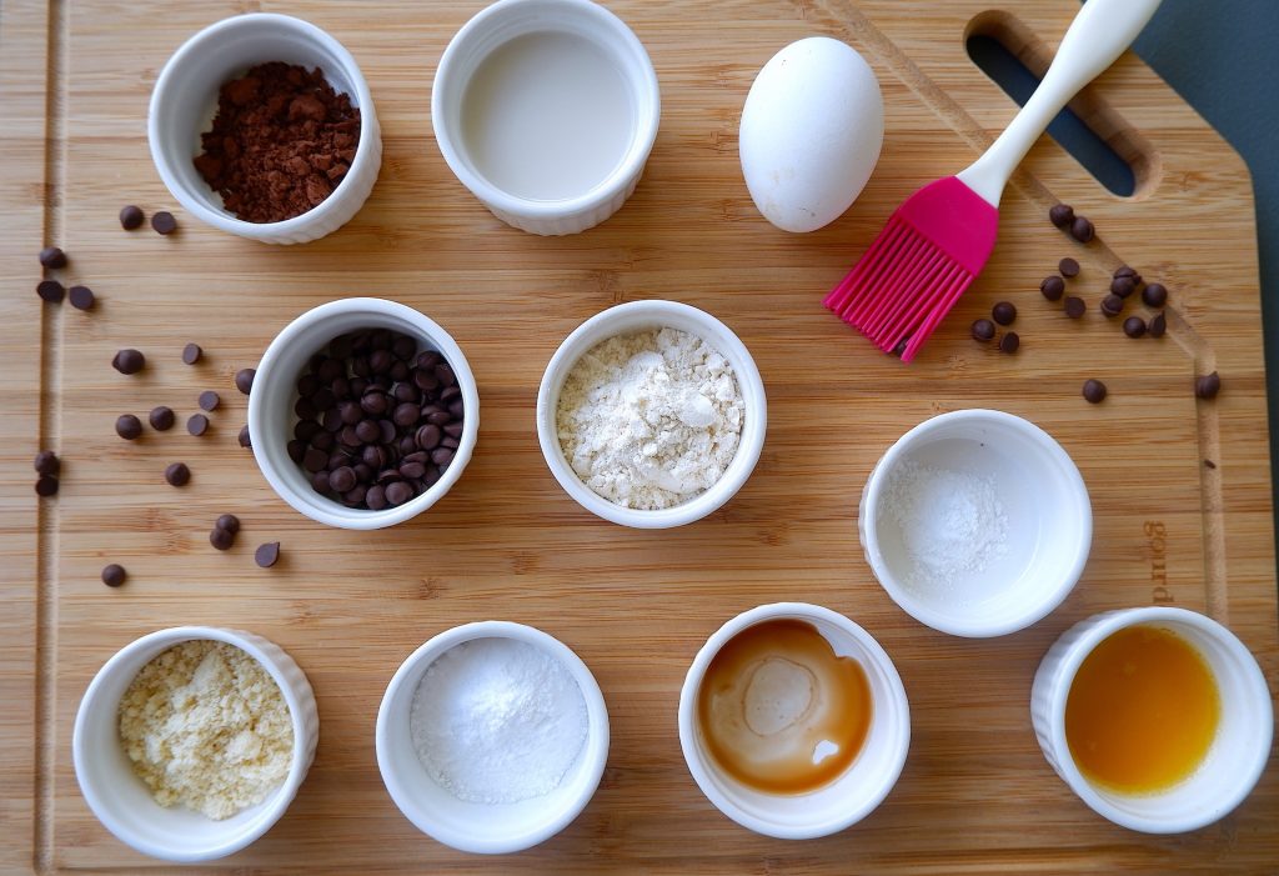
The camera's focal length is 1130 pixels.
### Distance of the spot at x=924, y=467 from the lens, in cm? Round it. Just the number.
35

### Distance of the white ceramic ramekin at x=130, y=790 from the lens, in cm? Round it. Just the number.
34

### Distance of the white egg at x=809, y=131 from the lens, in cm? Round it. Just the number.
32

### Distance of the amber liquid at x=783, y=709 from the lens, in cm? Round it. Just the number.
35

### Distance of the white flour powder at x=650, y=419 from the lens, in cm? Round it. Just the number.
32

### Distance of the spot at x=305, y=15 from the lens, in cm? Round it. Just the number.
36

